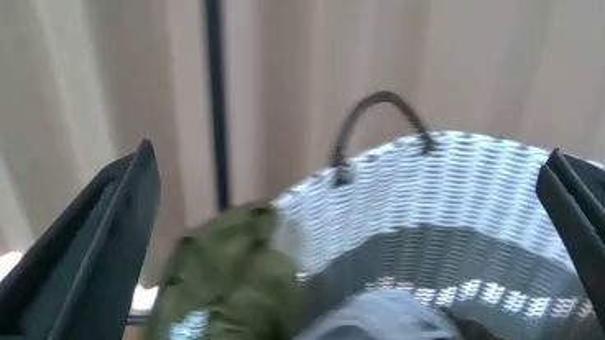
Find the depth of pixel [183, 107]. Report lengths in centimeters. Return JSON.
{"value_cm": 82.3}
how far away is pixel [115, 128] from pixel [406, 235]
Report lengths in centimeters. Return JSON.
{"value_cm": 46.9}
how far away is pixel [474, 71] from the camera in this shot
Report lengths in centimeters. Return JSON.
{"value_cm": 83.0}
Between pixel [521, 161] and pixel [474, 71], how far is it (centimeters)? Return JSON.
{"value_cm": 20.4}
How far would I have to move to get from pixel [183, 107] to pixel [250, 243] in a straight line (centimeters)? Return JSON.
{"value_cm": 38.8}
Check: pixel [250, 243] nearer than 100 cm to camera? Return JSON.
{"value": true}
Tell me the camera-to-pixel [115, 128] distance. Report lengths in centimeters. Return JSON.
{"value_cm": 83.7}
